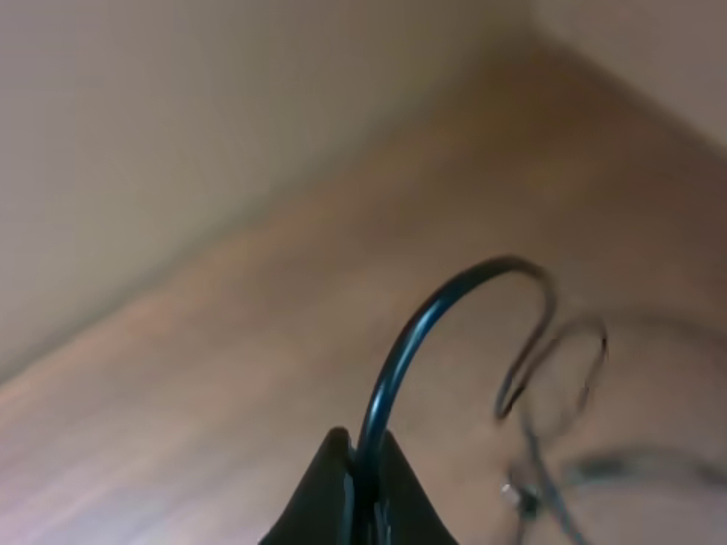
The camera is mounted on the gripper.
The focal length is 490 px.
Operator: Compared with pixel (218, 138), is pixel (220, 32) farther from the camera? (Y/N)
Robot: N.
Operator: Check: pixel (131, 162) nearer than 0.2 m to camera? (Y/N)
Robot: N.
Operator: From the camera, how far is pixel (3, 298), in meters?
Robot: Approx. 0.469 m.
Operator: What distance is pixel (661, 432) from the camera at, in meters?
Robot: Approx. 0.371 m.
